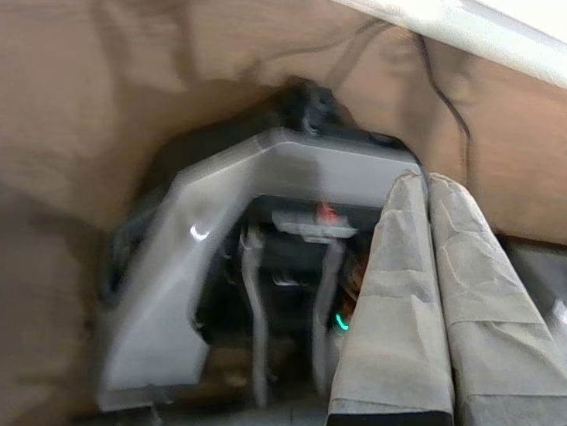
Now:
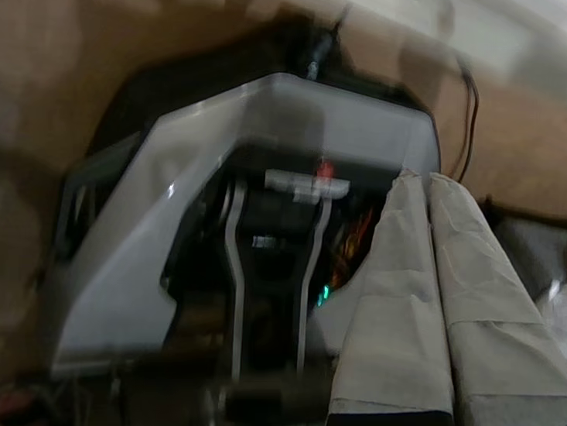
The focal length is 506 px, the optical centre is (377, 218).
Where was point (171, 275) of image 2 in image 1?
[201, 316]
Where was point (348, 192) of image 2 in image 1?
[354, 231]
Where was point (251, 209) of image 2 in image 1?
[268, 253]
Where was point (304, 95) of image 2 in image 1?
[306, 150]
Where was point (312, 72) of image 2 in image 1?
[311, 131]
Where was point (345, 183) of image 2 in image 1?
[351, 223]
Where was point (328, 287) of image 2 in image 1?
[339, 316]
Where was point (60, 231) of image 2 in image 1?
[106, 282]
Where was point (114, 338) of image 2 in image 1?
[154, 375]
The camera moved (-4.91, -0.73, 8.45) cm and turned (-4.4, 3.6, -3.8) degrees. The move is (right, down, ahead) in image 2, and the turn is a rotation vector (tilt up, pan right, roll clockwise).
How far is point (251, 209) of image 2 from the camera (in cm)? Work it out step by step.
Same point in image 1: (268, 253)
Lens distortion: small
Corrected for the turn = (268, 253) rotated by (4.4, -3.6, 3.8) degrees = (234, 206)
Shift in x = 234 - 251 = -17 px
Pixels from centre = 234 - 377 = -143 px
Depth = (focal length * move right - pixels from centre * move ahead) / shift = (506 * (-4.91) - (-143) * 8.45) / (-17) = (-2484.46 - (-1208.35)) / (-17) = -1276.11 / (-17) = 75.1 cm
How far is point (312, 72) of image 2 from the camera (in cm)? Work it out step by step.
Same point in image 1: (311, 131)
Lens distortion: small
Corrected for the turn = (311, 131) rotated by (4.4, -3.6, 3.8) degrees = (284, 84)
Shift in x = 284 - 312 = -28 px
Pixels from centre = 284 - 377 = -93 px
Depth = (focal length * move right - pixels from centre * move ahead) / shift = (506 * (-4.91) - (-93) * 8.45) / (-28) = (-2484.46 - (-785.85)) / (-28) = -1698.61 / (-28) = 60.7 cm
